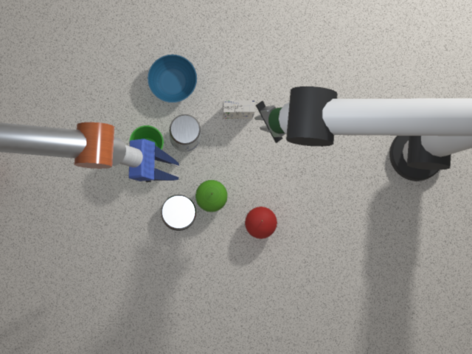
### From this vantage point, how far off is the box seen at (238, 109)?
~2.89 meters

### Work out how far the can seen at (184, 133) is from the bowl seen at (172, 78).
~0.19 meters

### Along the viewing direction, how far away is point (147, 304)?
~2.90 meters

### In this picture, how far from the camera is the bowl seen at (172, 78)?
~2.97 meters

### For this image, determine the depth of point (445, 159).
~2.76 meters

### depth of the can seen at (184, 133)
~2.85 meters

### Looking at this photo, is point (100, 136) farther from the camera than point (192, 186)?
Nope

